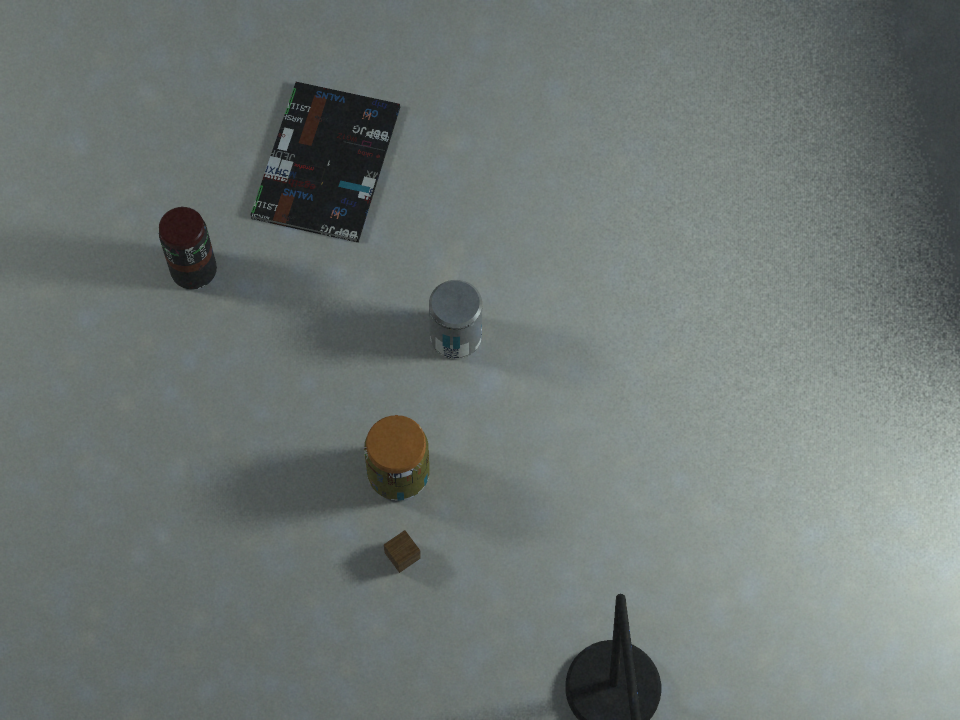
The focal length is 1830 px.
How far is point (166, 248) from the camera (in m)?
2.55
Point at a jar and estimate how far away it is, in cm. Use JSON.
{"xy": [187, 248], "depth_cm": 254.2}
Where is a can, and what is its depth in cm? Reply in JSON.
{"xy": [455, 319], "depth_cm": 251.4}
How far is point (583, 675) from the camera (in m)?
2.40
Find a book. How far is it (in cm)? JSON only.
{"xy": [326, 162], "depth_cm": 273.1}
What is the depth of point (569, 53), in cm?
282.9
